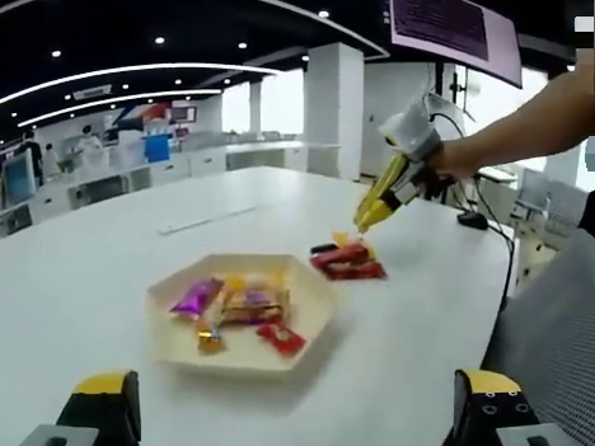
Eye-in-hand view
> For this image, determine the depth of the pale hexagonal tray seen at (x=173, y=328). Tell me briefly.
0.25 metres, roughly.
> What's the depth of the spot at (x=505, y=247) in this frame? Answer in a sentence.
The camera is 0.49 metres from the spot at (x=505, y=247).
> What depth does the camera see the spot at (x=382, y=154) at? Tell me briefly.
About 4.90 metres from the camera.
> Tell me the distance between the camera and the spot at (x=421, y=148). Answer in a sentence.
I'd say 0.36 metres.
> camera to the spot at (x=364, y=45) distance pls
Tell me briefly.
Approximately 4.00 metres.
